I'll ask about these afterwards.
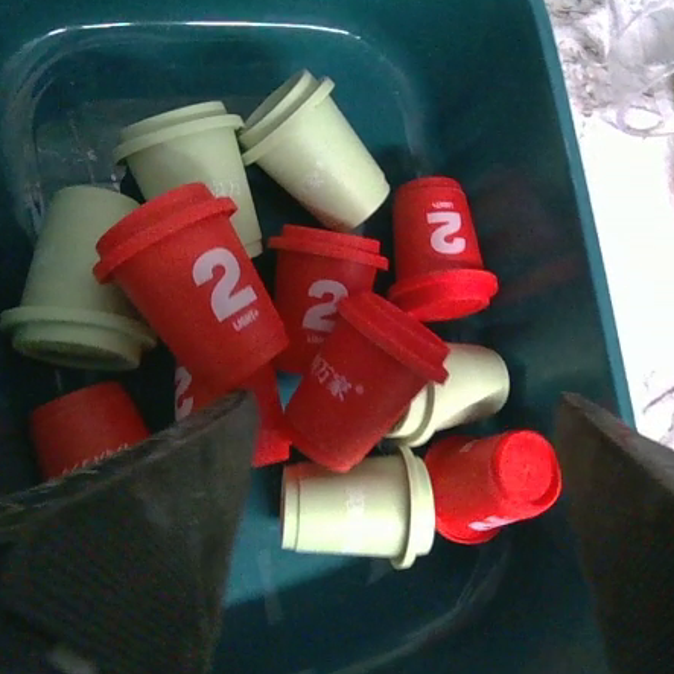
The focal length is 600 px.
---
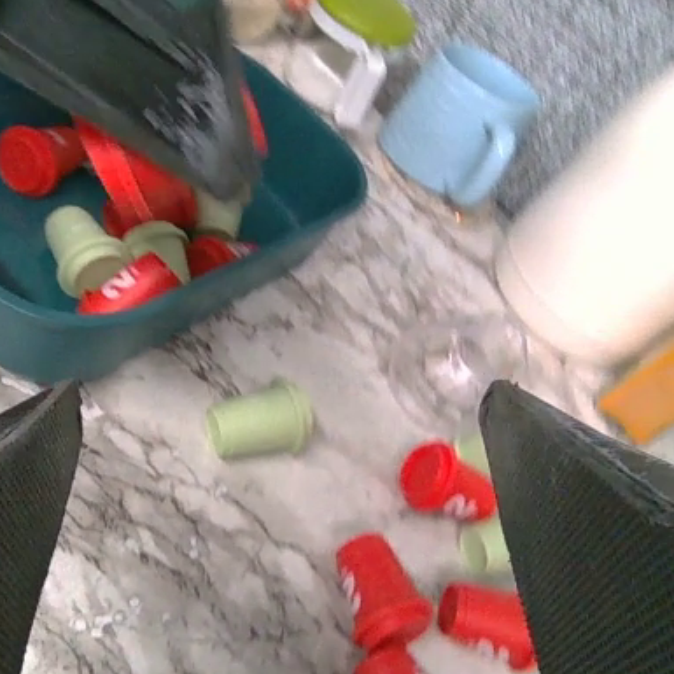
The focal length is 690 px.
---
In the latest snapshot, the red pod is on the right.
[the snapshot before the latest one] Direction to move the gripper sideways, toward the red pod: right.
